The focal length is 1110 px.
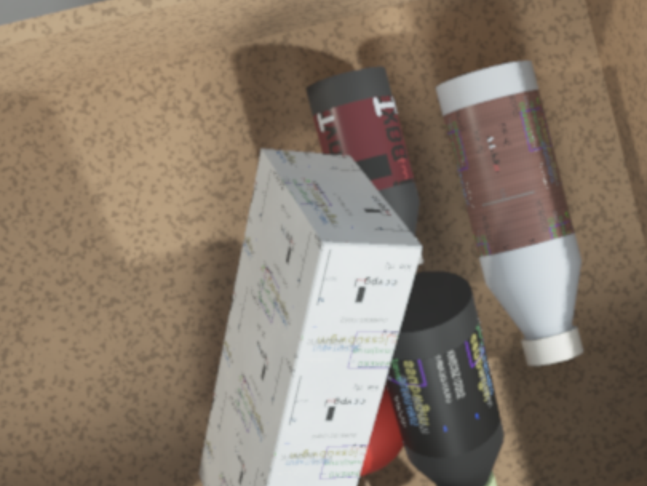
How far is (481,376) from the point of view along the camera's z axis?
0.50 metres

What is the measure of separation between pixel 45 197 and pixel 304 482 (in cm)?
22.4

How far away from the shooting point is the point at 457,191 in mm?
598

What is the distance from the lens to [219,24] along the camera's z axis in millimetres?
536

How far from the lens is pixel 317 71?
59.5 centimetres

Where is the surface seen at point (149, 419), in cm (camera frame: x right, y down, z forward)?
(-9.2, 9.4, 58.9)

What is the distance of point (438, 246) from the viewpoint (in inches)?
23.53

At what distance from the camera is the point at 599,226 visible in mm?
602

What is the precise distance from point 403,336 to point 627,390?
18.4cm

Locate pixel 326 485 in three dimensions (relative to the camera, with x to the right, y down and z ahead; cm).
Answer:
(0.1, 10.2, 46.5)

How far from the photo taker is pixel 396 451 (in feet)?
1.80

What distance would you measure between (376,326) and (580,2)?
0.27 metres

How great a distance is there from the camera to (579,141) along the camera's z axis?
1.976ft

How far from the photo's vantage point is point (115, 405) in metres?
0.59

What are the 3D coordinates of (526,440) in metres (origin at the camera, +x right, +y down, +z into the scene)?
(0.111, 0.108, 0.599)
